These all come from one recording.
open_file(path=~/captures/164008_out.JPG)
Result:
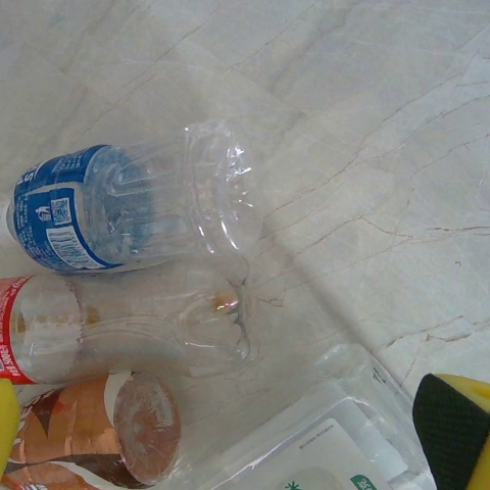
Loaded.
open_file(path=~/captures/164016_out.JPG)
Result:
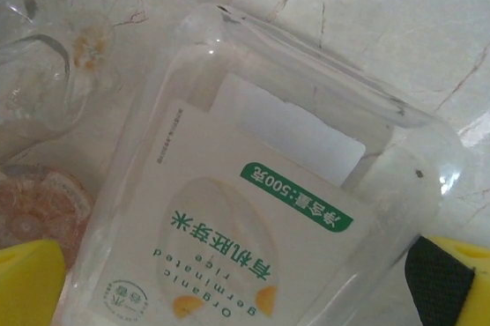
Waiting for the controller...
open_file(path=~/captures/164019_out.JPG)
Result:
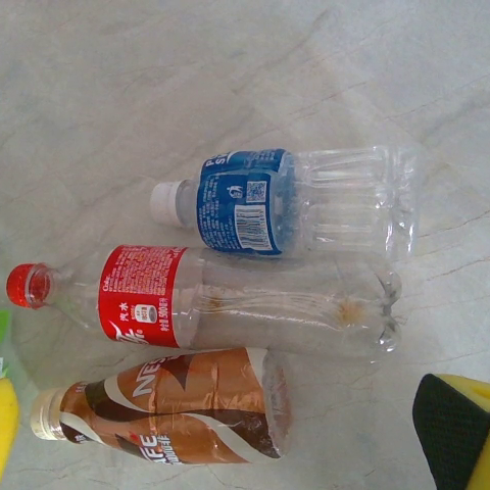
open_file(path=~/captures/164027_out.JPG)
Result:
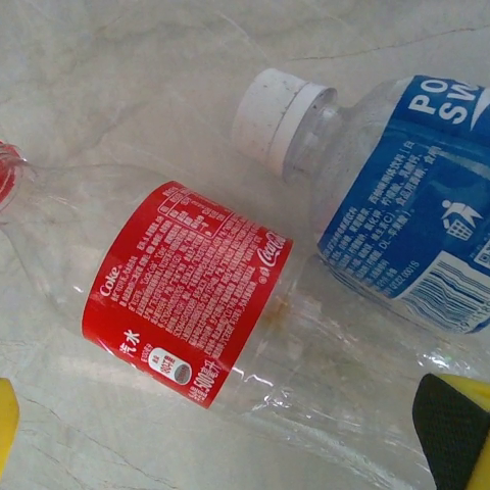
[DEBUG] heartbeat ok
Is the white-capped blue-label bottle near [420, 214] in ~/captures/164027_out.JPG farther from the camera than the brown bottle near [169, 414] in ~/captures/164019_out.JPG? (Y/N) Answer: N
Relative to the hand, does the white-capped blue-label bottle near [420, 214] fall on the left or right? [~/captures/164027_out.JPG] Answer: Right
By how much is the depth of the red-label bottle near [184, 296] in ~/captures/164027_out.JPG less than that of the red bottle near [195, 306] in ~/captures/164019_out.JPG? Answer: 0.116 m
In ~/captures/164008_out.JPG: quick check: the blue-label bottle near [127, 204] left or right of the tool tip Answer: Left
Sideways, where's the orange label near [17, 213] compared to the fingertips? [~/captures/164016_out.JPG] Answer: 0.086 m to the left
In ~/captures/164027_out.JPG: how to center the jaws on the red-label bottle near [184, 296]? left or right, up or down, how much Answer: 0.008 m to the left, 0.012 m up
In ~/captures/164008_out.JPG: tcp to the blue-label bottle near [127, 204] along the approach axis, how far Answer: ~0.100 m
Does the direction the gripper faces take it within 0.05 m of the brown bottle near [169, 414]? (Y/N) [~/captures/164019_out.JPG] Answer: N
